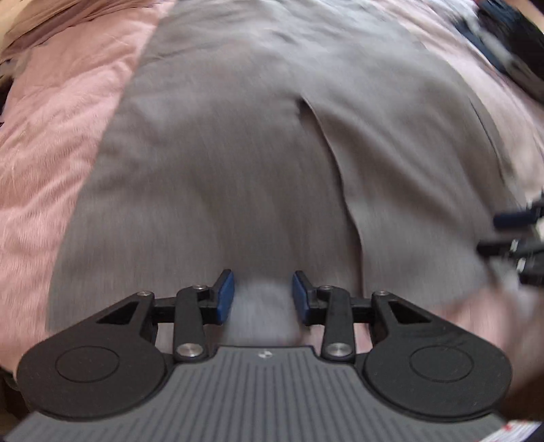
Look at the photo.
Quick check: how far is the grey woven fabric garment located at (237, 169) from the pink fuzzy blanket located at (51, 153), in mm?
~215 millimetres

distance camera the grey woven fabric garment located at (237, 169)
I need it in mm.
~181 millimetres

Is the spot at pixel (212, 126) set back farther from the camera than the spot at pixel (290, 29)?
no

Distance of the pink fuzzy blanket located at (51, 153) from the lens, in mm?
~195 millimetres

I need the actual distance from the spot at pixel (127, 226) to the spot at pixel (115, 275), not the on-screen one. I need it in mm.
~36 millimetres

Quick one: depth of the spot at pixel (161, 316), in mm?
~89 millimetres

